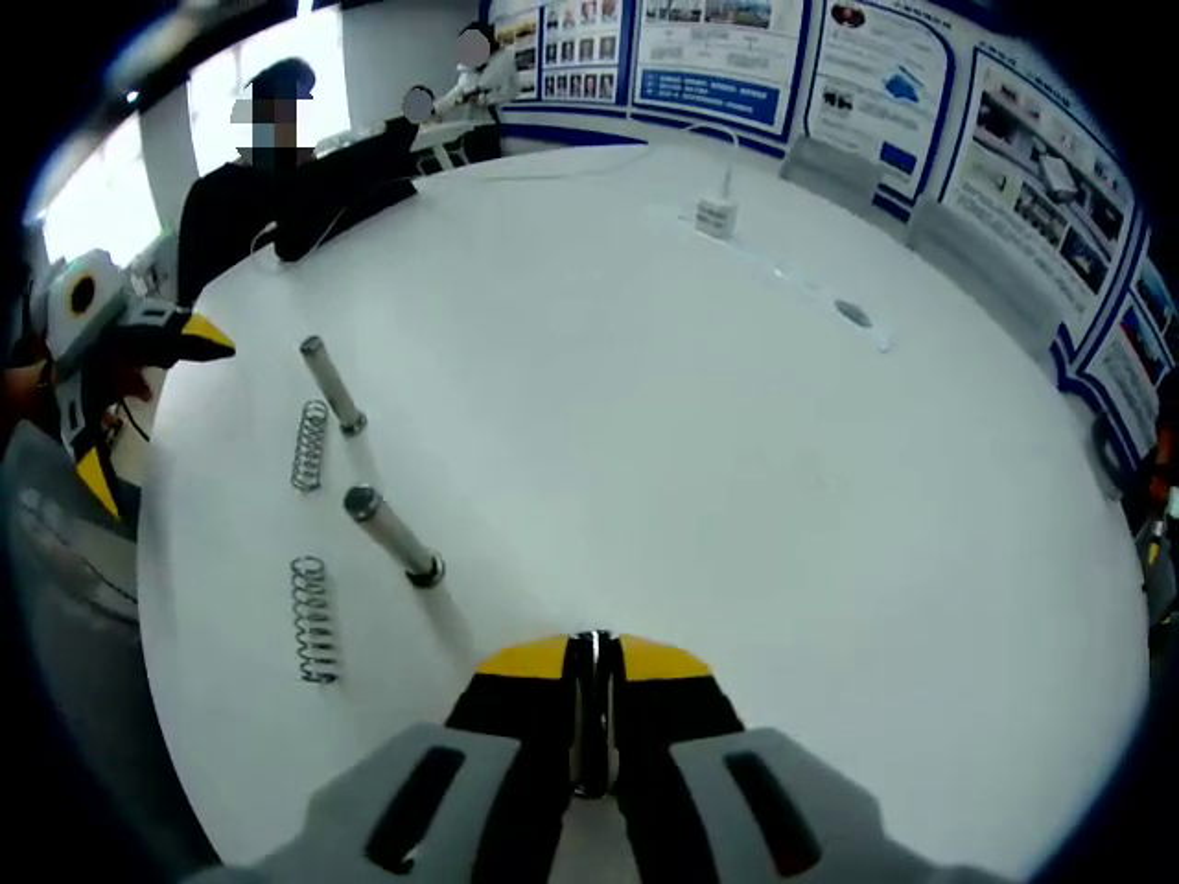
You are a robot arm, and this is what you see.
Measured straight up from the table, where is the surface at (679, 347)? 0 millimetres
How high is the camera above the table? 144 millimetres
